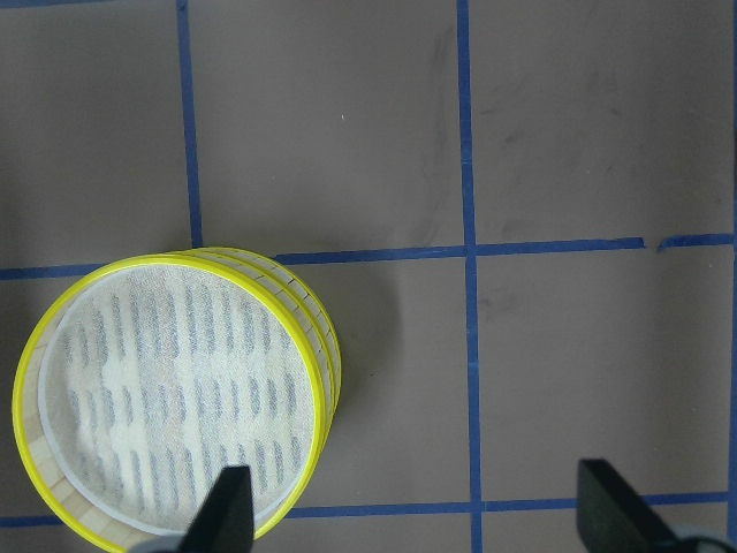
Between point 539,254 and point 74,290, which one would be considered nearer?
point 74,290

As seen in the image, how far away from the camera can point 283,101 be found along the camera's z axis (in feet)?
1.518

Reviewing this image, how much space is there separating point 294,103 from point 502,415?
334 millimetres

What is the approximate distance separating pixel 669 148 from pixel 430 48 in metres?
0.224

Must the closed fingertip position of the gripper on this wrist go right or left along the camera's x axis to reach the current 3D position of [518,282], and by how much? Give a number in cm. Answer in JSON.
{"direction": "right", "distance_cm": 11.6}

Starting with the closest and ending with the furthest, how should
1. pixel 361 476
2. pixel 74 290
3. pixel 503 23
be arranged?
pixel 74 290 → pixel 503 23 → pixel 361 476

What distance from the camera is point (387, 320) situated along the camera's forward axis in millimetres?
478

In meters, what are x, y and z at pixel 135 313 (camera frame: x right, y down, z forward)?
(-0.177, 0.030, 0.393)

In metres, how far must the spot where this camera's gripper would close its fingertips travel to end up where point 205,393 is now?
0.279

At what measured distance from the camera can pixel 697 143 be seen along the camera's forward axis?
1.505ft

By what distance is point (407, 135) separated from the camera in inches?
18.23

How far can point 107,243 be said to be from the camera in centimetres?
47.8

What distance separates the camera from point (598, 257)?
469 millimetres

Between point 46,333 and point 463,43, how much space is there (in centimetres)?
39.2

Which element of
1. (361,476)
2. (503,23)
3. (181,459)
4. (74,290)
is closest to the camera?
(74,290)

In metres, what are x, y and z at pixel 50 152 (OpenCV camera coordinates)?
(-0.289, -0.107, 0.471)

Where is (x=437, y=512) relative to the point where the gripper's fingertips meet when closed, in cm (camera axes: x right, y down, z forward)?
(4.6, 16.2, 33.4)

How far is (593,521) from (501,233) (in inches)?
13.88

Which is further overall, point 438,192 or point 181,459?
point 438,192

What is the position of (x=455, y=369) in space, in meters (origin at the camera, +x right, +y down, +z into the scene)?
(0.072, 0.087, 0.481)

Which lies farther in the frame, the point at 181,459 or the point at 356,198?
the point at 356,198

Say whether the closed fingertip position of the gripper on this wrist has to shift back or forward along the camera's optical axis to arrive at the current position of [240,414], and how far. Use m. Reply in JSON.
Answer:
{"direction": "forward", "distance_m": 0.240}

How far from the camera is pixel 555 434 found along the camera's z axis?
0.485 meters

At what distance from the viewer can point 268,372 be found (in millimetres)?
396

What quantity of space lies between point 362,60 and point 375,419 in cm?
31.9

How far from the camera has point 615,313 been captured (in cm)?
47.3

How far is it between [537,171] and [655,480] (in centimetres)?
30.4
